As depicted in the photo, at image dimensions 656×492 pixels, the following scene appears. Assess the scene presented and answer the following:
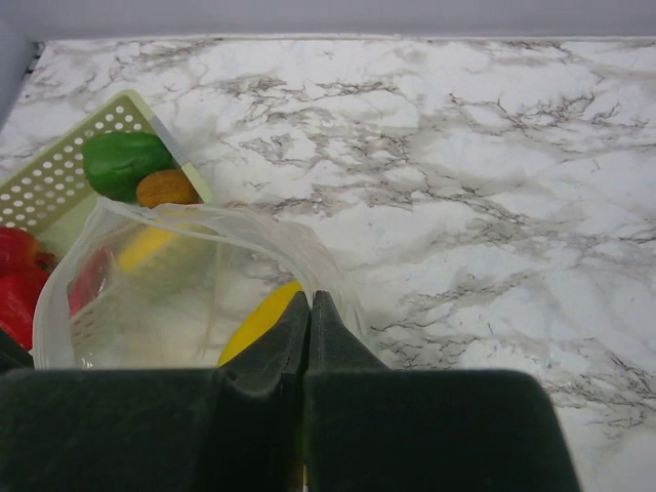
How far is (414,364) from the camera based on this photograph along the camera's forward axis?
0.374 metres

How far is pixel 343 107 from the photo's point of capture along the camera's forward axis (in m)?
0.485

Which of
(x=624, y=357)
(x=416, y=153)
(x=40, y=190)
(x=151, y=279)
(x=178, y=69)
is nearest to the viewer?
(x=624, y=357)

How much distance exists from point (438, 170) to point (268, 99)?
23.7 centimetres

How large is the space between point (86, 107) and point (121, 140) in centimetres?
19.5

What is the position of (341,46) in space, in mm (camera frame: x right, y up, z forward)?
(14, 261, 517)

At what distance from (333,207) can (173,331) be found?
212mm

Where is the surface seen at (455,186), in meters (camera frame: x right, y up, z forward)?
(0.131, 0.065, 0.423)

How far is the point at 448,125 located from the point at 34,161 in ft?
1.529

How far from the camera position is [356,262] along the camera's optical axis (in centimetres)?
41.7

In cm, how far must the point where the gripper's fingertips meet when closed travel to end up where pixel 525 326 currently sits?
28.8

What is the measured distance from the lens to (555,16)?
0.446 m

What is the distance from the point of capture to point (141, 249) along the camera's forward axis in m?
0.381

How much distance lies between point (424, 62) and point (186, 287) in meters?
0.382

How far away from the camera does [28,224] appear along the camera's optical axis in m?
0.494

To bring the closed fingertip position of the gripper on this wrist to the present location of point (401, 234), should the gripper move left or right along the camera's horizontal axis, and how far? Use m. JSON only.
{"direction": "right", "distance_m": 0.079}

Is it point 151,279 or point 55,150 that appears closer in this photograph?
point 151,279

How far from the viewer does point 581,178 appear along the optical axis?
0.398 m

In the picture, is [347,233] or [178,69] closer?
[347,233]

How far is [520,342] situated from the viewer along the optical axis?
1.185 ft

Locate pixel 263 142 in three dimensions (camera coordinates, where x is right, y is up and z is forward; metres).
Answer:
(-0.082, 0.129, 0.492)

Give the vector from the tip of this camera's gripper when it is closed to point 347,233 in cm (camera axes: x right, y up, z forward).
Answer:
(2.4, 3.6, 28.1)

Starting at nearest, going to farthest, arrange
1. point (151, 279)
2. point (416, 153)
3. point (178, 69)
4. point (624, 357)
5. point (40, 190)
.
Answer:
point (624, 357)
point (151, 279)
point (416, 153)
point (40, 190)
point (178, 69)

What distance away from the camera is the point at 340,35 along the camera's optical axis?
52.5 cm

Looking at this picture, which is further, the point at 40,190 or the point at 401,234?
the point at 40,190

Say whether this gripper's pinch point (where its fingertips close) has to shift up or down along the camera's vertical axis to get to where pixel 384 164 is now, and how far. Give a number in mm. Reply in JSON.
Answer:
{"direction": "up", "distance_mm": 113}

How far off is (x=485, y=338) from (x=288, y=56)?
0.423 metres
